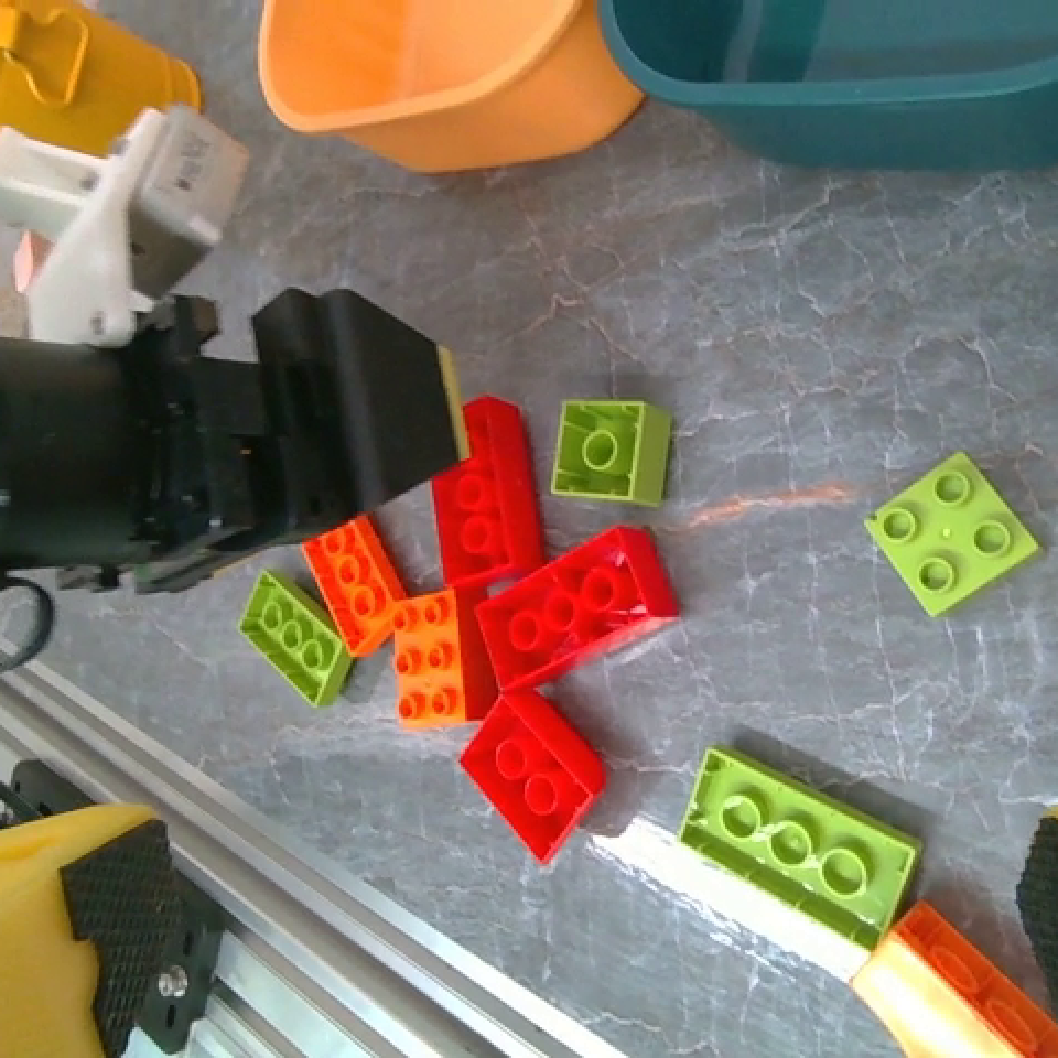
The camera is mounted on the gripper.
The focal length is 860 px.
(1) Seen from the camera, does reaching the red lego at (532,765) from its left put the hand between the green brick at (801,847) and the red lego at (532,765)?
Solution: no
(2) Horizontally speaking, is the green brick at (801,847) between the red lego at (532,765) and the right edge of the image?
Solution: yes
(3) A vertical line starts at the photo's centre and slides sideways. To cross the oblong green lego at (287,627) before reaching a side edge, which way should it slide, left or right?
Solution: left
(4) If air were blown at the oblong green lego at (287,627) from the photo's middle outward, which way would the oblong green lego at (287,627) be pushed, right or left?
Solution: left
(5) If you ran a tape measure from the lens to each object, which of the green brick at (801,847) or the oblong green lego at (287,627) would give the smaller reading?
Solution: the green brick
